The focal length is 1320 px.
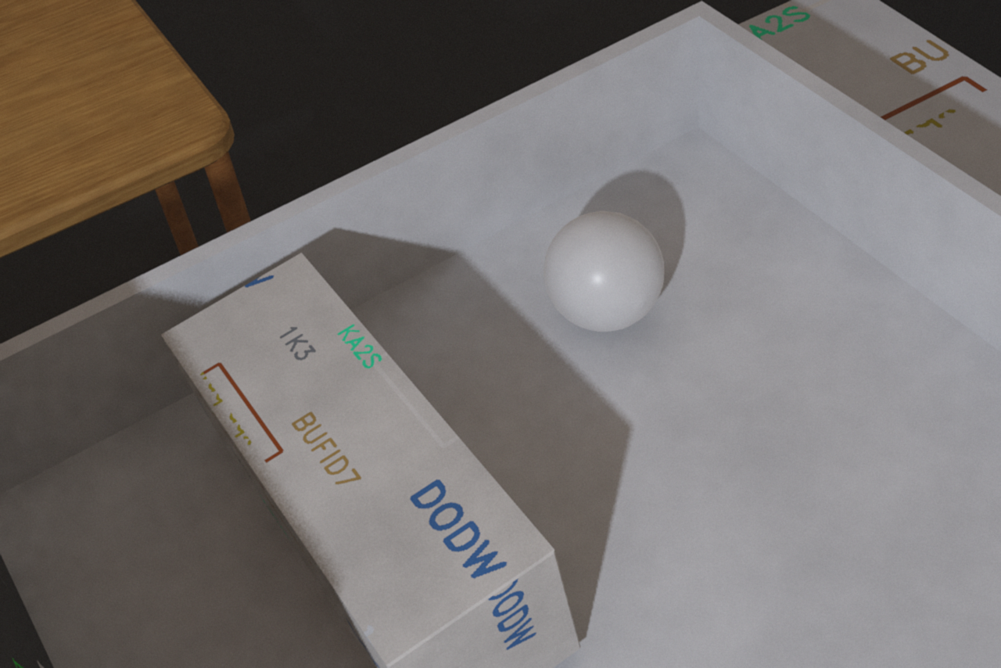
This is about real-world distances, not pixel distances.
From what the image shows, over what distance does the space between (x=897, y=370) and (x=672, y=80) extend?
0.20m

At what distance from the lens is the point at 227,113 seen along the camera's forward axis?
2115mm

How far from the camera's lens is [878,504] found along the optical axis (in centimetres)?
55.0

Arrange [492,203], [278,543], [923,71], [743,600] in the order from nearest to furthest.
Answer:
1. [743,600]
2. [278,543]
3. [492,203]
4. [923,71]

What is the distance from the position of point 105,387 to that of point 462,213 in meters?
0.19

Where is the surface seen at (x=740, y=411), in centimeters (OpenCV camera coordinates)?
(10.8, 3.5, 59.1)

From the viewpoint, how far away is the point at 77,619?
0.55 m

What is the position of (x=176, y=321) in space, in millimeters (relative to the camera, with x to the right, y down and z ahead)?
(-148, -6, 601)

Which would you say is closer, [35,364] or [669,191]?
[35,364]

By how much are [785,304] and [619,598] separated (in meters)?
0.18

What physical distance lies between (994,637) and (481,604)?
20.4 centimetres

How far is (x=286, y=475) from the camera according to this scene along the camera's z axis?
498mm

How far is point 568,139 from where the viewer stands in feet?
2.22

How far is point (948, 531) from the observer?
0.54 meters

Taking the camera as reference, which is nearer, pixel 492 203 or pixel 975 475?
pixel 975 475

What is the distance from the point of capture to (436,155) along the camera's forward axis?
632 mm

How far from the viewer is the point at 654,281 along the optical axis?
1.981ft
